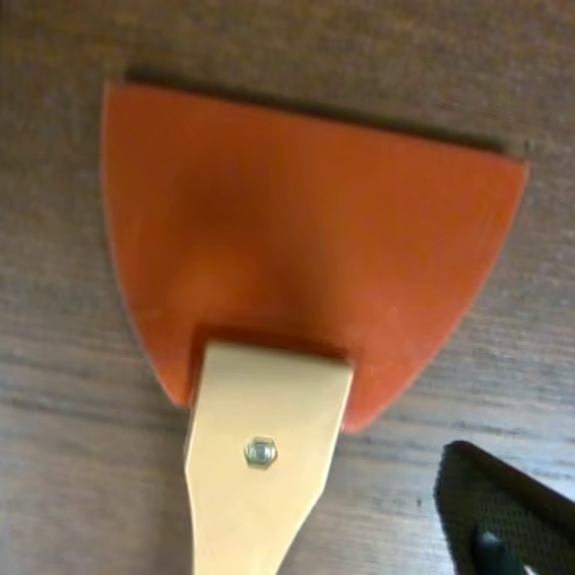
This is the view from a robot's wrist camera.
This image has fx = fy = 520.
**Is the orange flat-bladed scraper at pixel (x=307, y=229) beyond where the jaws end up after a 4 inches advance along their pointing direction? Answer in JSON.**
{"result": false}

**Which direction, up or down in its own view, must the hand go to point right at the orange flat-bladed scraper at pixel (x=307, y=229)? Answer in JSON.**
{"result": "up"}

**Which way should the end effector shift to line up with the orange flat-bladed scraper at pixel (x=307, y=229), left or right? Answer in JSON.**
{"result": "right"}

